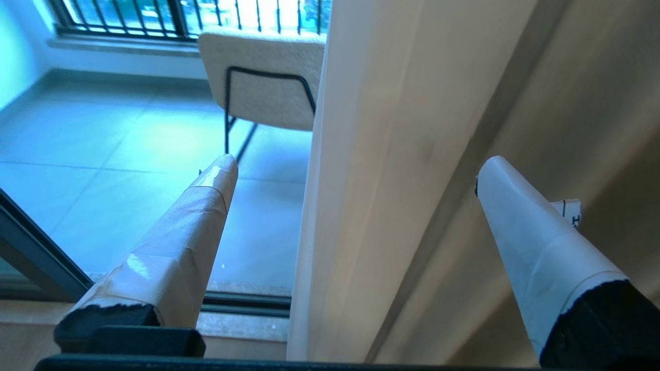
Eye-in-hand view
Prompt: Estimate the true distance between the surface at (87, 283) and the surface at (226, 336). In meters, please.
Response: 0.61 meters

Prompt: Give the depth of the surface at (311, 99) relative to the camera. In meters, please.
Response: 1.34 meters

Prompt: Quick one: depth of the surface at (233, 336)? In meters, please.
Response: 1.21 meters

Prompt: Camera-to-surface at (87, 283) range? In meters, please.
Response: 1.30 meters

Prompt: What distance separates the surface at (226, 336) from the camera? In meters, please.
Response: 1.21 meters

